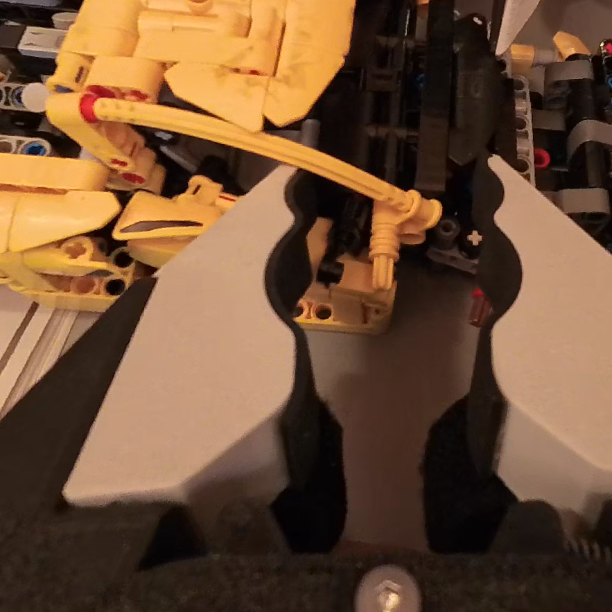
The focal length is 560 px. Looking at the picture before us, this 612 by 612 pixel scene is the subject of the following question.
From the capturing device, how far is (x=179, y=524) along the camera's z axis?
0.227 feet

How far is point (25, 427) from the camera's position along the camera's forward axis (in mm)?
80

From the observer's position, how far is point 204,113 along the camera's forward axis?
12.6 centimetres

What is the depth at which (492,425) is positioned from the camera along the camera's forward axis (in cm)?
7.7

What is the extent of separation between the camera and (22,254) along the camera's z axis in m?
0.143

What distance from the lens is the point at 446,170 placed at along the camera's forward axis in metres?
0.137

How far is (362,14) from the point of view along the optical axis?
0.491 ft

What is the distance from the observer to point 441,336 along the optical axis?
16.6cm

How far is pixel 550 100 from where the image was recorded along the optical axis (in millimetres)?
164
